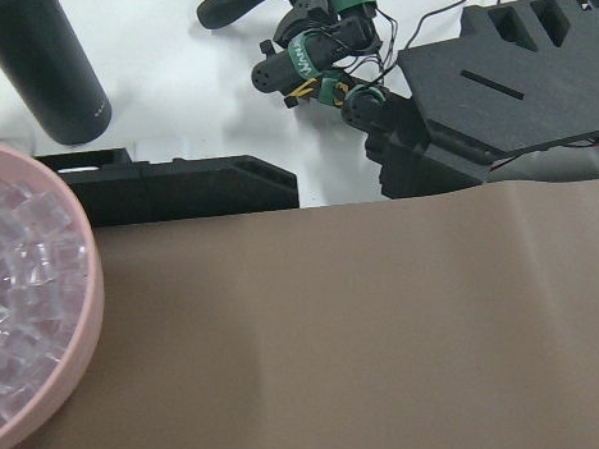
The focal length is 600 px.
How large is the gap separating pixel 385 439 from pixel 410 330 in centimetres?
7.4

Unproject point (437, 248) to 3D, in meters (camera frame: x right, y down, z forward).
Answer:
(0.101, 0.018, 0.432)

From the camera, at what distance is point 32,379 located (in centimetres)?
34.8

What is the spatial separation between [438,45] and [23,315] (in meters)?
0.37

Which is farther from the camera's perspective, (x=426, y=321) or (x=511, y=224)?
(x=511, y=224)

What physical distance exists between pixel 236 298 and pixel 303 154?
224 millimetres

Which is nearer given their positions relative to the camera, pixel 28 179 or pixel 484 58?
pixel 28 179

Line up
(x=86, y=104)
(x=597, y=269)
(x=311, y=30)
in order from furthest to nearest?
(x=86, y=104) → (x=311, y=30) → (x=597, y=269)

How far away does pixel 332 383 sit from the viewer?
0.39 m

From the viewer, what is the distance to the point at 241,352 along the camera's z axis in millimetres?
402

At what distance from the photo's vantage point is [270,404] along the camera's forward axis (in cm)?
38.5

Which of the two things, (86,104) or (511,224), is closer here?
(511,224)

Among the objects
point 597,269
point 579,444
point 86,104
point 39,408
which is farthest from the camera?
point 86,104

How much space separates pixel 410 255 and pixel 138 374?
20.4cm

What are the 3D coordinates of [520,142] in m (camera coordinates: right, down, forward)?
(0.169, -0.063, 0.450)

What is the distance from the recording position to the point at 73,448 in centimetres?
37.7

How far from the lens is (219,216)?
0.45 m

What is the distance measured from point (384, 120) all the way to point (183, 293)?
0.23m

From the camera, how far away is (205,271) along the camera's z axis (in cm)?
43.0

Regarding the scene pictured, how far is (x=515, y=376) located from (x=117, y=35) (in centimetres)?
55.4

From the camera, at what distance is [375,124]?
516mm

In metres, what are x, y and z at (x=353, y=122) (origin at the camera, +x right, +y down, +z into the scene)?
(0.050, -0.093, 0.541)

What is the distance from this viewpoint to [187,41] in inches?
26.63
